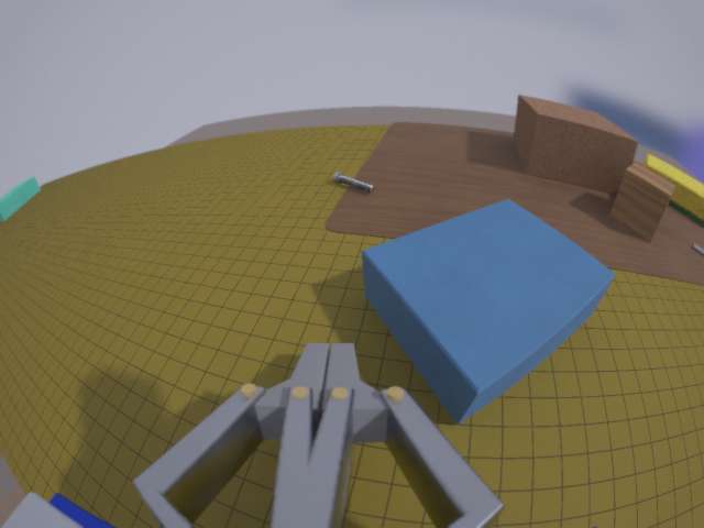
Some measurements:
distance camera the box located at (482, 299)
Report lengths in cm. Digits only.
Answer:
10.2
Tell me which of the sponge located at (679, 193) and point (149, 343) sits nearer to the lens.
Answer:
point (149, 343)
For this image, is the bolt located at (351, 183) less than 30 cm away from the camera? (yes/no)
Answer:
Yes.
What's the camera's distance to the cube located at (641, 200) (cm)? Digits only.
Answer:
15.4
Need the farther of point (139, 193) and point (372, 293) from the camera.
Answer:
point (139, 193)
